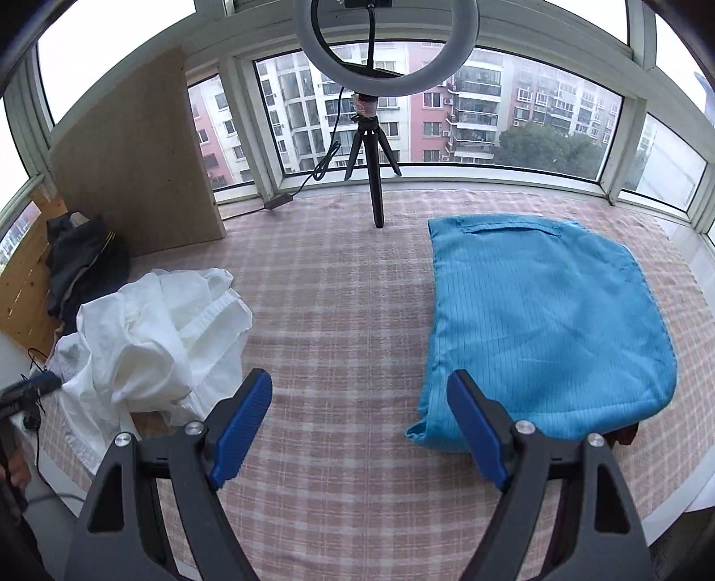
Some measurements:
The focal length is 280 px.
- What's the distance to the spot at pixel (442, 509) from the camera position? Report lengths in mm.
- 196 millimeters
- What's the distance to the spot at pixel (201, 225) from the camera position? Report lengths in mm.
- 469 millimeters
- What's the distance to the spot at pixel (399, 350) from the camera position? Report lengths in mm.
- 306 millimeters
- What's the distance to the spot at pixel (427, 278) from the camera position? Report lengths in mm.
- 367 millimeters
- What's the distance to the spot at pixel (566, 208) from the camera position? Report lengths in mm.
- 447 millimeters
